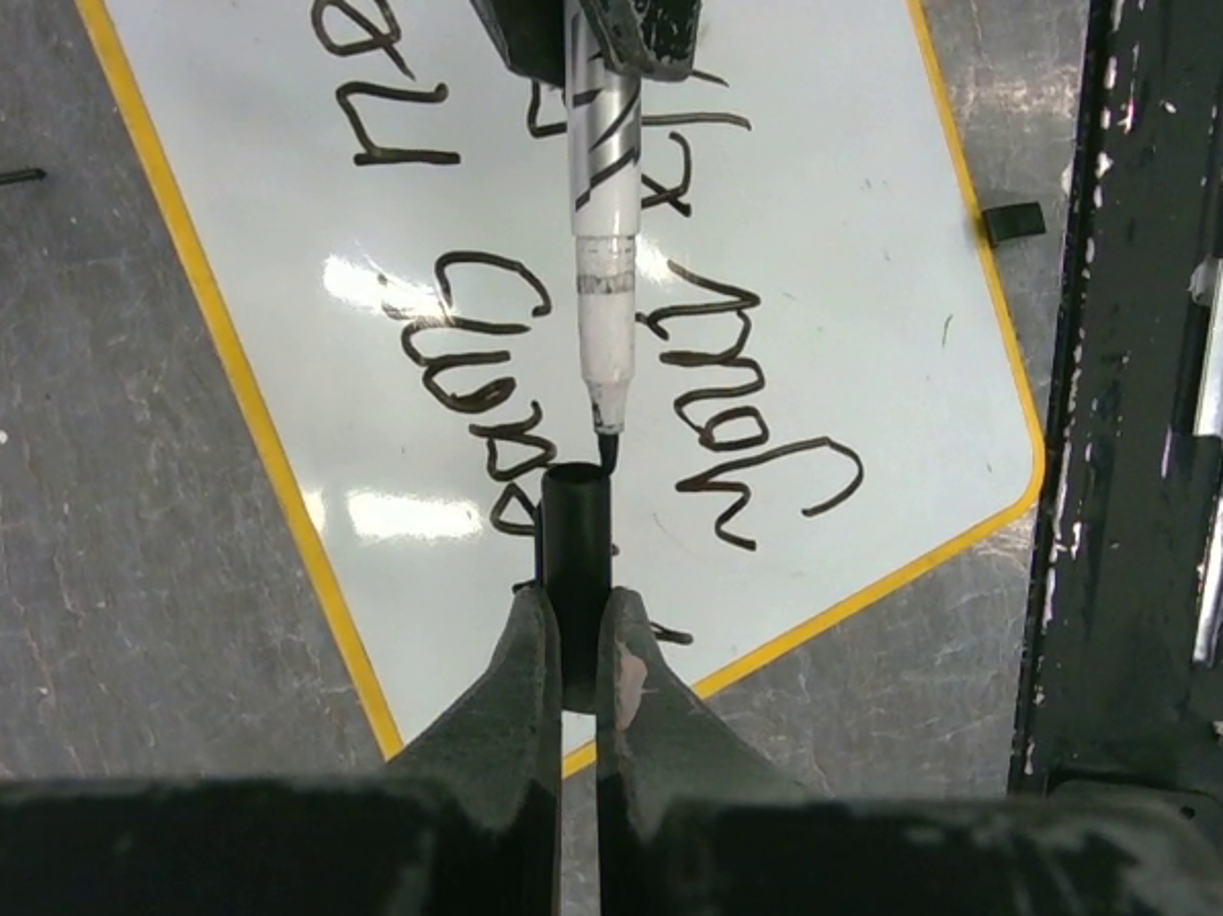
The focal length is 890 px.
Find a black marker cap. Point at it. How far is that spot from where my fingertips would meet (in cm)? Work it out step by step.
Where the fingertips would meet: pixel (584, 605), depth ≈ 14.9 cm
Black marker cap: pixel (574, 542), depth ≈ 13.5 cm
Ahead = object depth - fingertip depth = 13.5 - 14.9 = -1.4 cm
Right of the fingertips ≈ -0.1 cm
Down from the fingertips ≈ -1.1 cm
Distance = √(ahead² + right² + down²) = √((-1.4)² + (-0.1)² + (-1.1)²) = 1.8 cm
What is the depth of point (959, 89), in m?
0.355
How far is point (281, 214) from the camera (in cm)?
23.5
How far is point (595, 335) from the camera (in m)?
0.128
